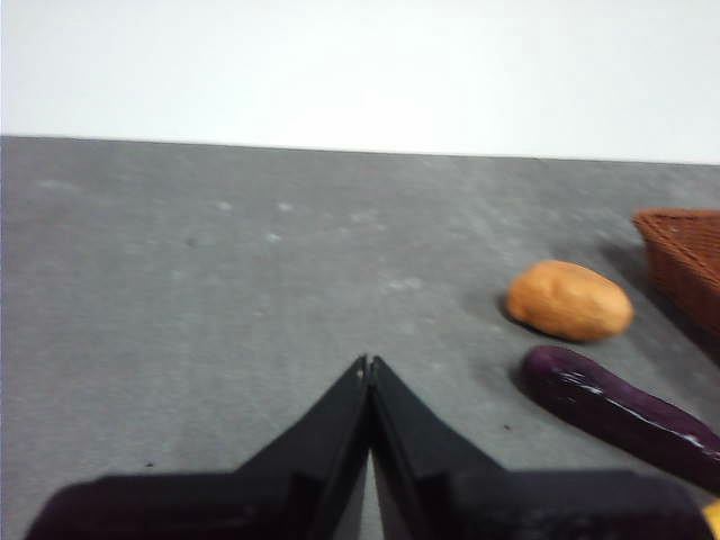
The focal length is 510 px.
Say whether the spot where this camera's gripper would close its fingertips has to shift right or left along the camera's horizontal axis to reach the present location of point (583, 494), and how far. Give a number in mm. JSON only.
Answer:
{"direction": "right", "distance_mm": 23}

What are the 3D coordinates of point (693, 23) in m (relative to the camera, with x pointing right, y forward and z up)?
(0.480, 0.754, 0.367)

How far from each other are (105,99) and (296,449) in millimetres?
677

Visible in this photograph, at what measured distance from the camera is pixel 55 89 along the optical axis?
0.616 m

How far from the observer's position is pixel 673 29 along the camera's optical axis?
75.2cm

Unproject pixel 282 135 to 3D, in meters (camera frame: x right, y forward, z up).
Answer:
(-0.118, 0.708, 0.187)

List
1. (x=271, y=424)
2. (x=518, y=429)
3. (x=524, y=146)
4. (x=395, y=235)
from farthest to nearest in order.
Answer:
(x=524, y=146) > (x=395, y=235) > (x=518, y=429) > (x=271, y=424)

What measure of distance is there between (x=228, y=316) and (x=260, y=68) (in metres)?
0.396

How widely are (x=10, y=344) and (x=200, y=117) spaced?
416 millimetres

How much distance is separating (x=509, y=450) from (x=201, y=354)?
0.213 meters

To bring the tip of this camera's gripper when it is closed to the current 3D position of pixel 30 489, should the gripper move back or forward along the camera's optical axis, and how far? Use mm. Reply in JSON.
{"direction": "forward", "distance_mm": 126}

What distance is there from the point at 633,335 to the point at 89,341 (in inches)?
16.86

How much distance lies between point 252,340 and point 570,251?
36.7 cm

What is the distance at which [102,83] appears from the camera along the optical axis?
625 mm

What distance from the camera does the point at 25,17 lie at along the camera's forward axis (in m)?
0.571

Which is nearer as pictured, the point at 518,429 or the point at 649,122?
the point at 518,429

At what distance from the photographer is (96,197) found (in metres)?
0.525

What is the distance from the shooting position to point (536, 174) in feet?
2.478

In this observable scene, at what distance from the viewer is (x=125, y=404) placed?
31.1 cm

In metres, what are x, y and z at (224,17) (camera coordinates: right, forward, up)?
(-0.173, 0.616, 0.304)

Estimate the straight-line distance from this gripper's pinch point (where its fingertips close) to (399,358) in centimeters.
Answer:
24.9

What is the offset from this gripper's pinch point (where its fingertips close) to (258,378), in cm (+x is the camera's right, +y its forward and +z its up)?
(-7.4, 20.9, -4.5)

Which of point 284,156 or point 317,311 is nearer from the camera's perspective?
point 317,311

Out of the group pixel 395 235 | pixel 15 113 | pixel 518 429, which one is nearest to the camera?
pixel 518 429

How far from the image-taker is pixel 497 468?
3.07 inches

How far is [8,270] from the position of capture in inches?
16.00

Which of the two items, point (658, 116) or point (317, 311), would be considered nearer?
point (317, 311)
